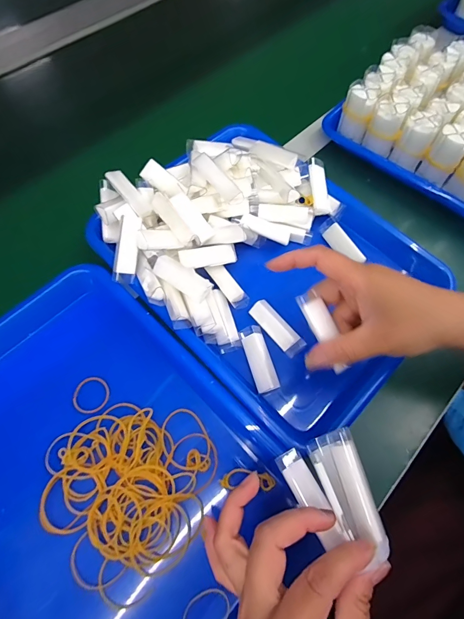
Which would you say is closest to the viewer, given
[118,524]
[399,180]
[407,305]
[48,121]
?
[407,305]

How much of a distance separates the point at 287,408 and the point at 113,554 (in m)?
0.176

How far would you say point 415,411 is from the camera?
0.346 meters

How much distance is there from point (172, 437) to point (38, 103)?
8.213 ft

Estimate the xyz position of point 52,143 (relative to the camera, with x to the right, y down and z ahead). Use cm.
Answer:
(-110.4, -102.9, 216.3)

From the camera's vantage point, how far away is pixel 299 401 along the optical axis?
0.327 metres

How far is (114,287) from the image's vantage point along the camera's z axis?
0.347 metres

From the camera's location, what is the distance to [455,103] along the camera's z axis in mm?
370

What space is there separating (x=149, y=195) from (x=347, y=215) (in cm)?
22.0

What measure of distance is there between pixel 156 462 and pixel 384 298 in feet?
0.726

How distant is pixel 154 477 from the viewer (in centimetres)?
29.1

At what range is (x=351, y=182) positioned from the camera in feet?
1.438

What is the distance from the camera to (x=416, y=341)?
8.79 inches

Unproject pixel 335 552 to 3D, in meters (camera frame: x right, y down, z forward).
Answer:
(0.058, 0.134, 0.195)

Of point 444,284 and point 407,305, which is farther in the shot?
point 444,284

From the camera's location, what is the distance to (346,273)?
0.246 m

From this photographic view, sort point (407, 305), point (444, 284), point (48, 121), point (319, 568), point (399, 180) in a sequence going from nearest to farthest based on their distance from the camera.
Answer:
point (319, 568) < point (407, 305) < point (444, 284) < point (399, 180) < point (48, 121)

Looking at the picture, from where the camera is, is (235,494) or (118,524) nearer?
(235,494)

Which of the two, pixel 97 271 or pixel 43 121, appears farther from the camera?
pixel 43 121

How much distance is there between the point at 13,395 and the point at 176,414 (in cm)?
19.2

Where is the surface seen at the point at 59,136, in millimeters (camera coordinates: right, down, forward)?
(-1046, -1060, 2134)

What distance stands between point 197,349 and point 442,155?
343 millimetres

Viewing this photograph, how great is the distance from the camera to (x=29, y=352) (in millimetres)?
403
